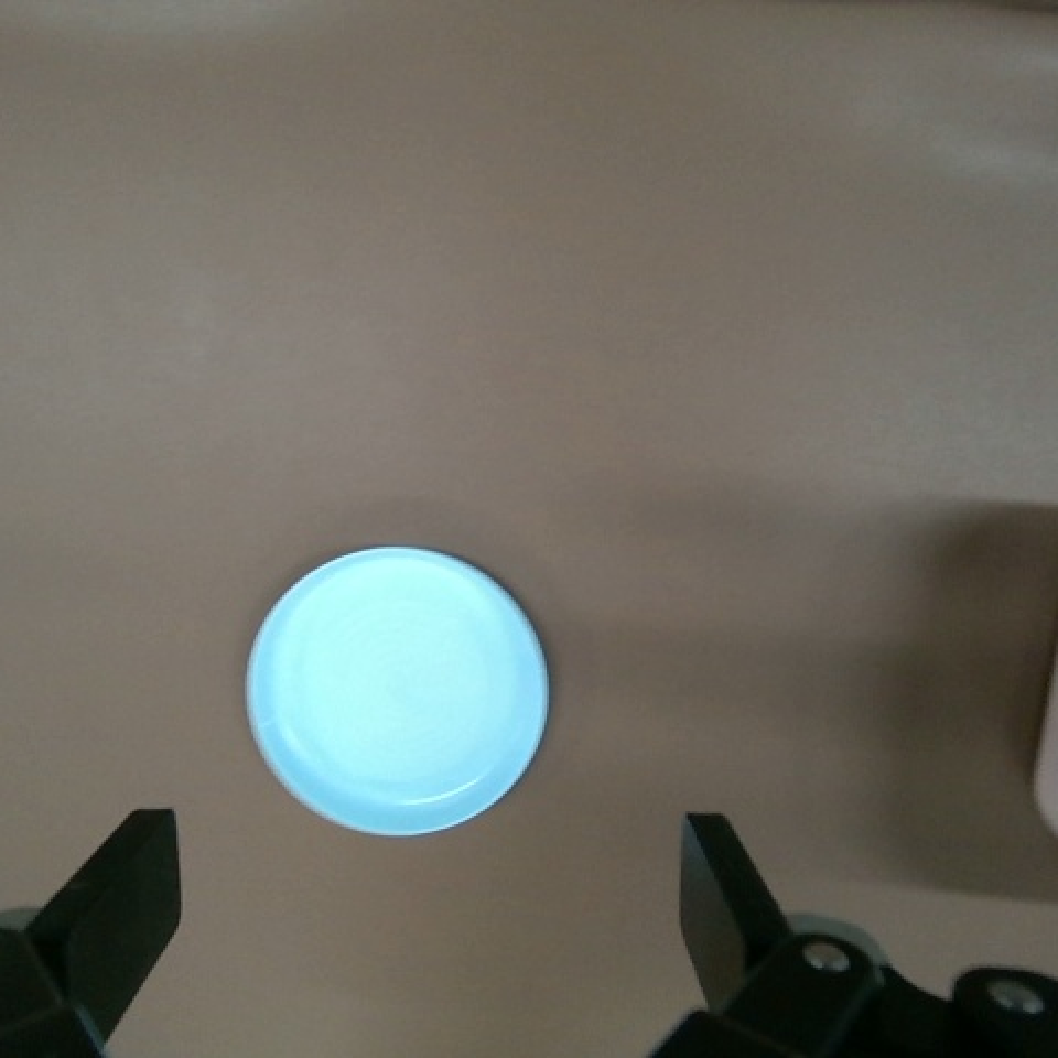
width (the blue plate) ... 7.4 inches
the blue plate z distance from camera ... 21.6 inches
